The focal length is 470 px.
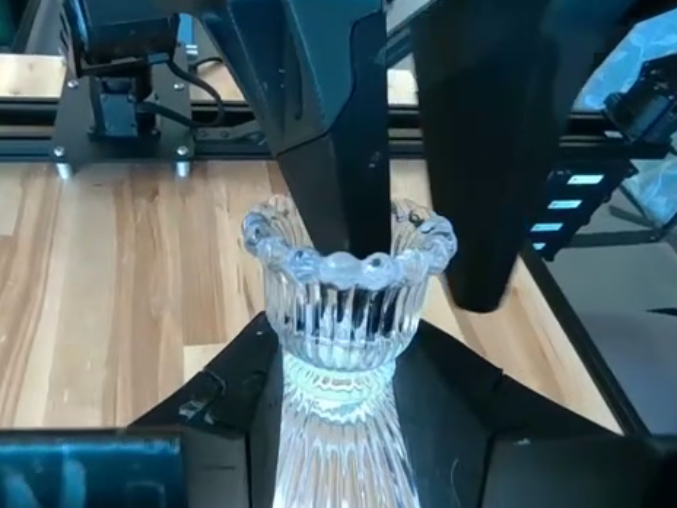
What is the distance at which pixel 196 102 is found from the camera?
48.1 cm

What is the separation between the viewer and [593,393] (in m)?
0.39

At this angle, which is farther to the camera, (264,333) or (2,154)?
(2,154)

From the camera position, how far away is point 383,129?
8.3 cm

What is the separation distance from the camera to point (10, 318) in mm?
315

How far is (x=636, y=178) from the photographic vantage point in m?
2.28

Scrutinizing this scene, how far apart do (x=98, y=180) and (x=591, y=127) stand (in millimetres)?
583

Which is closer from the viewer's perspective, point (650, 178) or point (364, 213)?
point (364, 213)

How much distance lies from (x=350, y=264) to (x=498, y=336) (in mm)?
350

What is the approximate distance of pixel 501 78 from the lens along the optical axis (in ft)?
0.30

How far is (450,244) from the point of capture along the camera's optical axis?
0.298 feet

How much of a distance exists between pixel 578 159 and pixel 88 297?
558 millimetres

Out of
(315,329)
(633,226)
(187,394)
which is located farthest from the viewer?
(633,226)

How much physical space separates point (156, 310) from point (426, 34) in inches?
11.69

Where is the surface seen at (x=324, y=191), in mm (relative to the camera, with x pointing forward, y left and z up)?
(86, 3, 11)

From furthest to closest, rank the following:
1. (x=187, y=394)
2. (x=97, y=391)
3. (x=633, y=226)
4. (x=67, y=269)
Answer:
(x=633, y=226), (x=67, y=269), (x=97, y=391), (x=187, y=394)

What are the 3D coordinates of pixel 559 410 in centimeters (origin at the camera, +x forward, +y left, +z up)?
(6.7, -3.0, -2.1)

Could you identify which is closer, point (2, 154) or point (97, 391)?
point (97, 391)

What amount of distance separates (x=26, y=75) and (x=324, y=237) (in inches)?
21.26

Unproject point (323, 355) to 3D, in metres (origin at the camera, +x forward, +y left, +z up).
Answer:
(0.092, 0.003, -0.020)

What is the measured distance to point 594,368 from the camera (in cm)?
40.0

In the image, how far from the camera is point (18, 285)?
33.3 centimetres

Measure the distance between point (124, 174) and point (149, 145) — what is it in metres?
0.04
